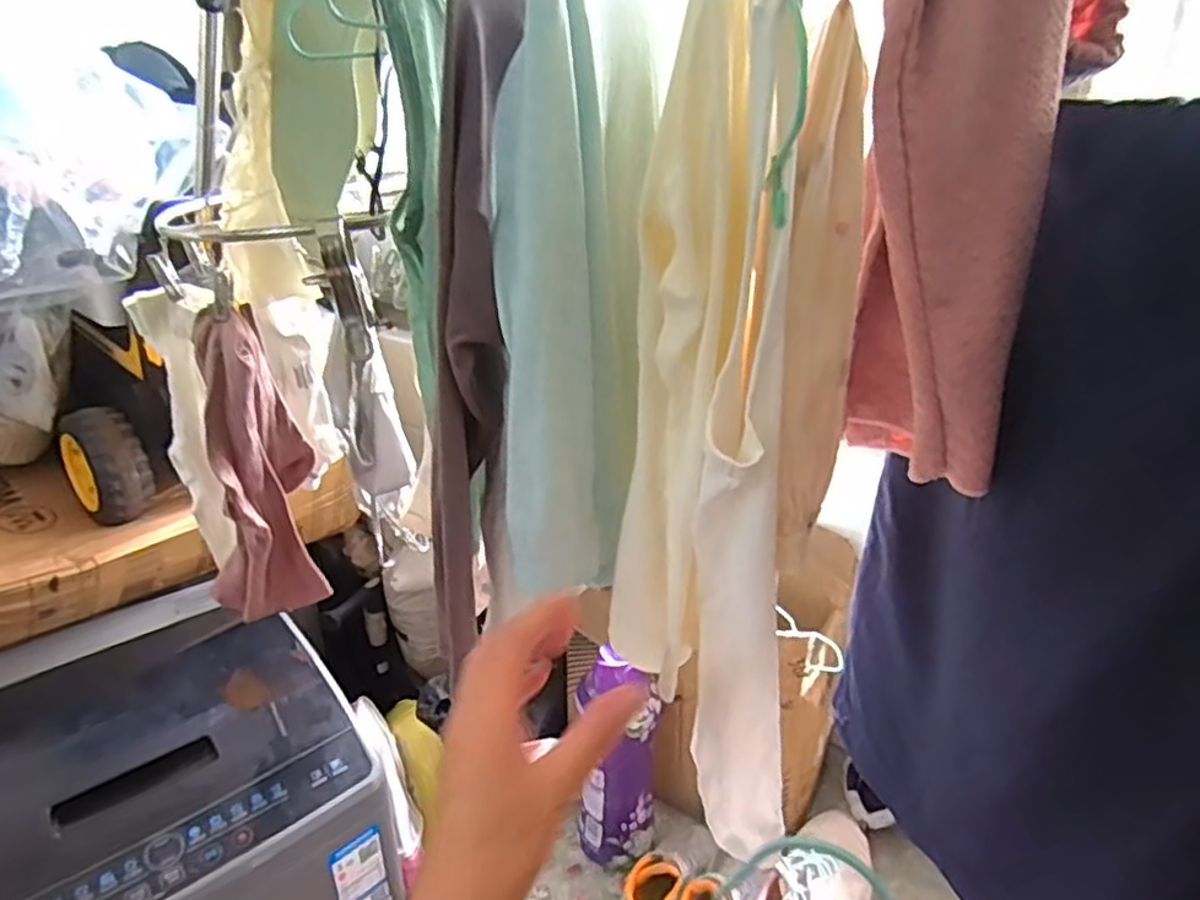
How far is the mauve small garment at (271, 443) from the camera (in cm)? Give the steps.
Edge pixels: (235, 307), (275, 614)
Real size: about 27.8 cm
Size in the image = sqrt((275 - 235)^2 + (614 - 307)^2) = 310 px
Focal length: about 760 px
Depth = focal length * real size / size in the image = 760 * 27.8 / 310 = 68.2 cm
